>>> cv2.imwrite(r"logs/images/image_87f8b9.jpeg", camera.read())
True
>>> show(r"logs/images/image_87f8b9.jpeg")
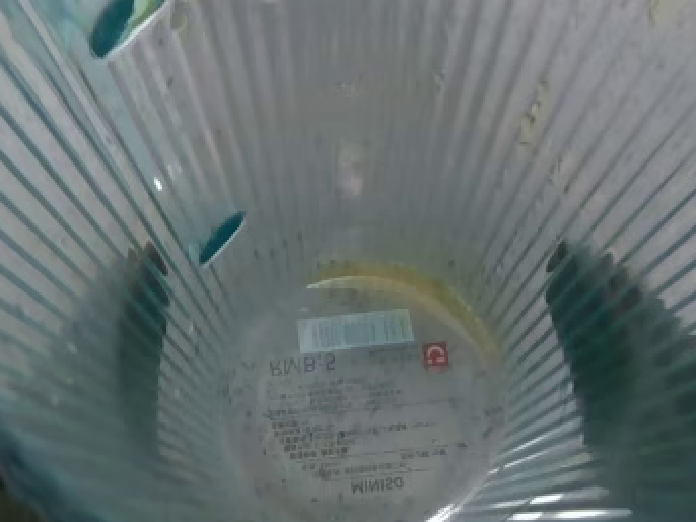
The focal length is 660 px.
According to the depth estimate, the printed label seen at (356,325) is 15.5cm from the camera.
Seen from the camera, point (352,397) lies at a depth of 15.0cm.
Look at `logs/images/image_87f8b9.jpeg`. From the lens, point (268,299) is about 15.3cm away.
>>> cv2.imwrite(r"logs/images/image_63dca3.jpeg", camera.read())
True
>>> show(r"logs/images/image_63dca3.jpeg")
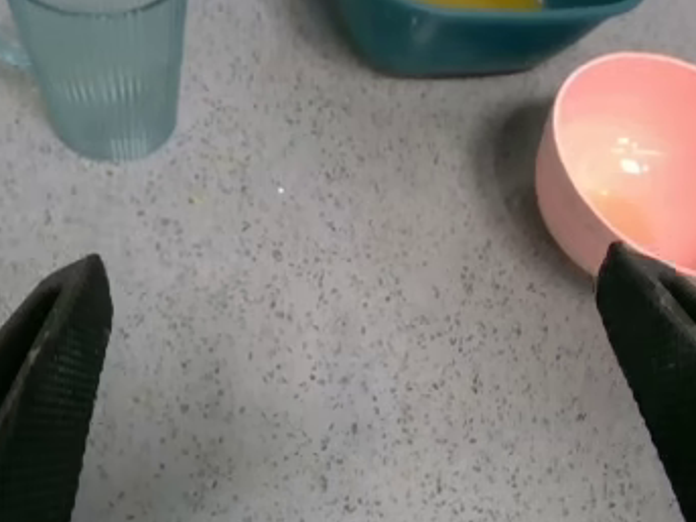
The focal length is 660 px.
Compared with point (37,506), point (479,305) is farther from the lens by 28.9cm.
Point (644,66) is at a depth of 38.8cm.
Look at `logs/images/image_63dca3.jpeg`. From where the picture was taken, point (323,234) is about 37.1cm away.
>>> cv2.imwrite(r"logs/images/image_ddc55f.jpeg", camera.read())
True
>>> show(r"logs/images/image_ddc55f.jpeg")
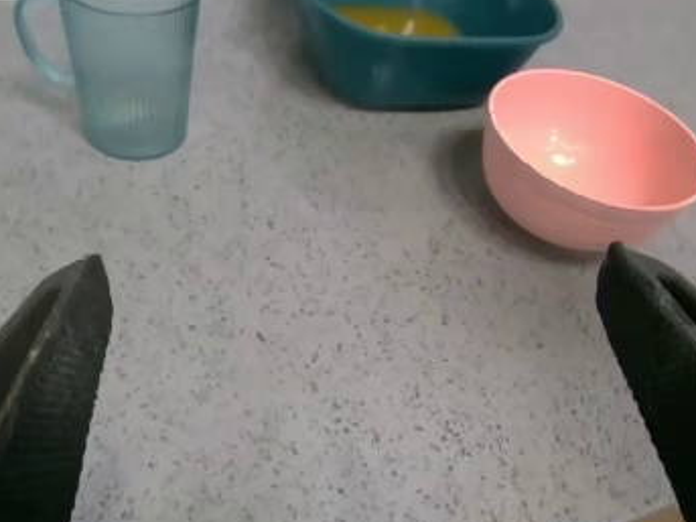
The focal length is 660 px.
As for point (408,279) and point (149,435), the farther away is point (408,279).
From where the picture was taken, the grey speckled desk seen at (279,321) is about 37.4cm away.
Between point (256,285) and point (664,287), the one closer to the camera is point (664,287).
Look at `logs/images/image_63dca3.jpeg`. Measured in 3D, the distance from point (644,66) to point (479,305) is 16.6cm.
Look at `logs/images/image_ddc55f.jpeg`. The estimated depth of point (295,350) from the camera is 36.3cm.
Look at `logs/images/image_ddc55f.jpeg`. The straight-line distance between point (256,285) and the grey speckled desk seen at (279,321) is 3.0cm.
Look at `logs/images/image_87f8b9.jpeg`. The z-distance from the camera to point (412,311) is 15.5cm.
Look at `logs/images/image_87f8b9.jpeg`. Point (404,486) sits 14.4cm from the camera.
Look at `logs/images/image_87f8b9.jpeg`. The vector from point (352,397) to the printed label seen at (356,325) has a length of 1.7cm.
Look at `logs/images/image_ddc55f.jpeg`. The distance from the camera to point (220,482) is 30.1cm.
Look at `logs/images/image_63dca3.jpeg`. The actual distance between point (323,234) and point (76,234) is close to 13.4cm.
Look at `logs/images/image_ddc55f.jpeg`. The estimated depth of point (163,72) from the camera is 40.1cm.
